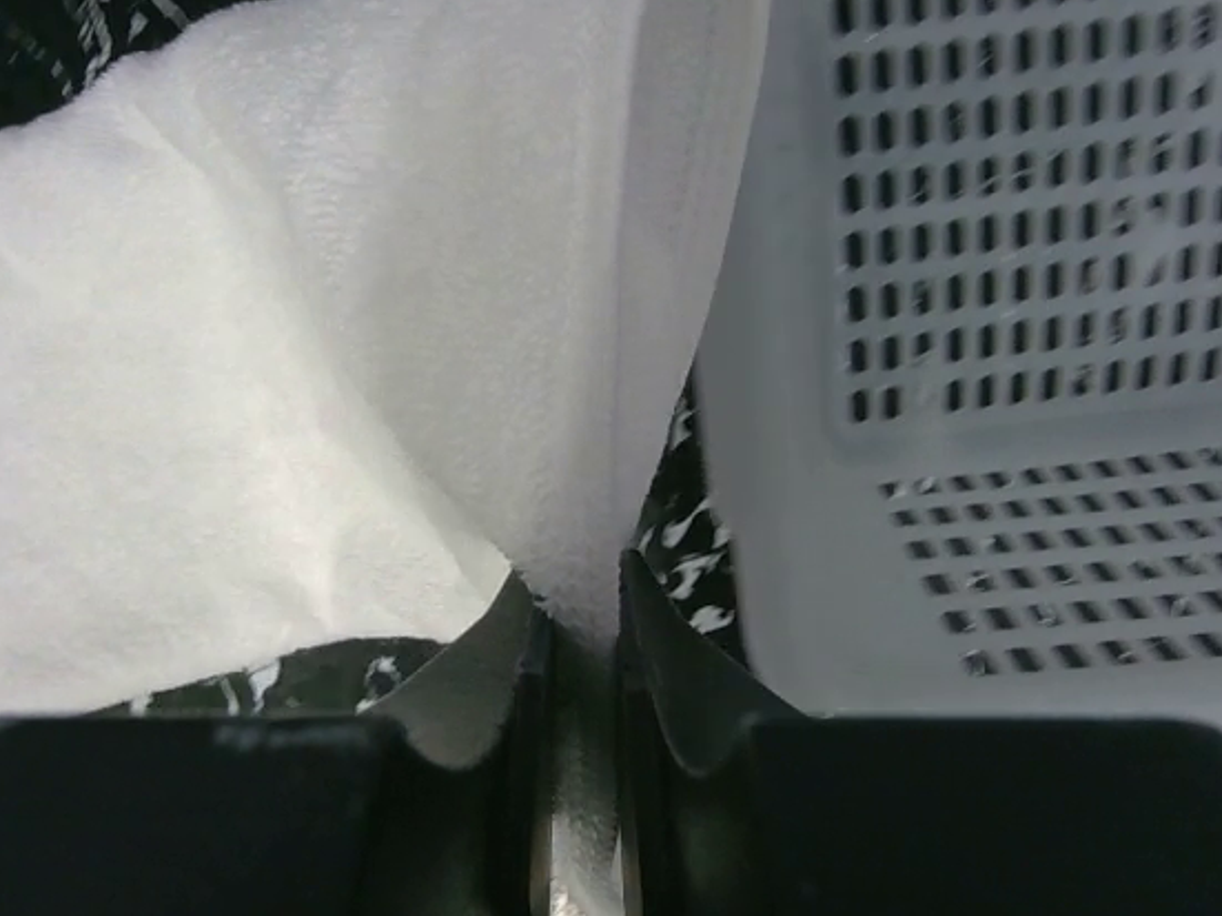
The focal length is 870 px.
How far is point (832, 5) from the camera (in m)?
0.236
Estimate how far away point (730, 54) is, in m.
0.166
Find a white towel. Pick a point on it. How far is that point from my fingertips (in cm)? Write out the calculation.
Where the fingertips would meet: pixel (584, 564), depth ~ 14.9 cm
White towel: pixel (311, 324), depth ~ 20.3 cm
Ahead = object depth - fingertip depth = 20.3 - 14.9 = 5.4 cm
Right of the fingertips ~ -6.4 cm
Down from the fingertips ~ -4.9 cm
Distance = sqrt(ahead**2 + right**2 + down**2) = sqrt(5.4**2 + (-6.4)**2 + (-4.9)**2) = 9.7 cm
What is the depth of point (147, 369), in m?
0.229
